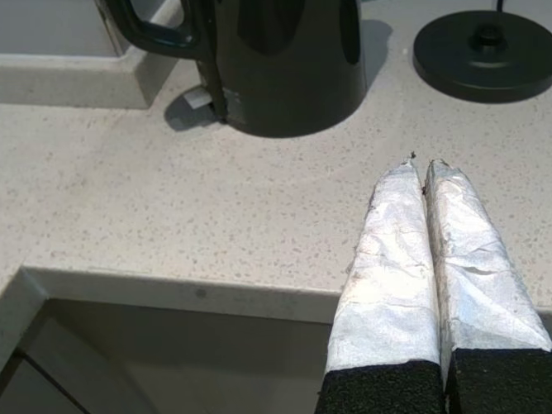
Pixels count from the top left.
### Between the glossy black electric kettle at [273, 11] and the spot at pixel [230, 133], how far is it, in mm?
Roughly 134mm in a straight line.

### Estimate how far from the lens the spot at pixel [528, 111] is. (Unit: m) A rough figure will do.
I'd estimate 0.43m.

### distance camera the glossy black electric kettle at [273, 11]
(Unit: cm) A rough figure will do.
I'd estimate 37cm.

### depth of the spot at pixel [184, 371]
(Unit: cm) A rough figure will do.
Close to 53cm.

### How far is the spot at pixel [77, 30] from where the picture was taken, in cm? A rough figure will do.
Around 49cm.

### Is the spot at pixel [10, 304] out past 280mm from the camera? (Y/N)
Y

